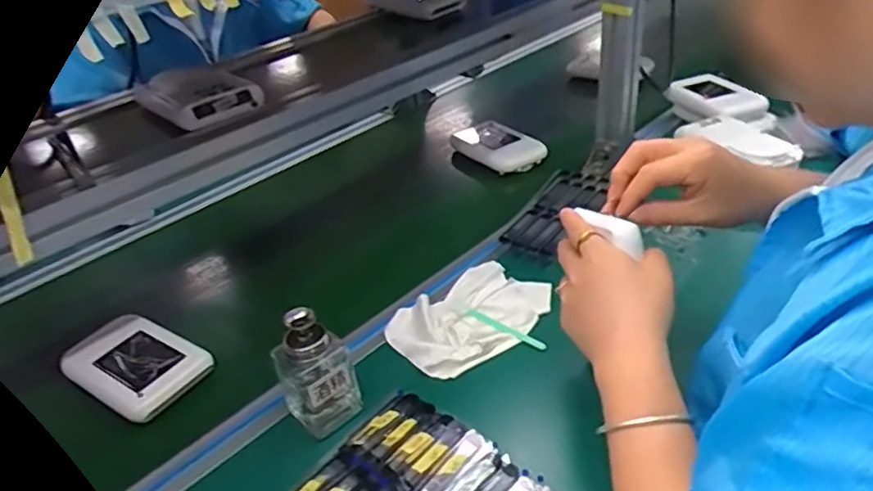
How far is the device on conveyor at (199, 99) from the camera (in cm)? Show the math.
Edges: (134, 91), (264, 101)
Actual size ≈ 13.8 cm
Size in the image = √((264 − 134)² + (101 − 91)²) = 130 px
Focal length ≈ 620 px
Depth = focal length × actual size / size in the image = 620 × 13.8 / 130 = 65.8 cm
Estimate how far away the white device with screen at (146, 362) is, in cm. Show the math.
Edges: (59, 368), (214, 362)
Actual size ≈ 15.7 cm
Size in the image = √((214 − 59)² + (368 − 362)²) = 155 px
Depth = focal length × actual size / size in the image = 620 × 15.7 / 155 = 62.8 cm
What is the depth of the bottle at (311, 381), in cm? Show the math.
Edges: (294, 307), (335, 431)
Actual size ≈ 11.4 cm
Size in the image = √((335 − 294)² + (431 − 307)²) = 131 px
Depth = focal length × actual size / size in the image = 620 × 11.4 / 131 = 54.0 cm
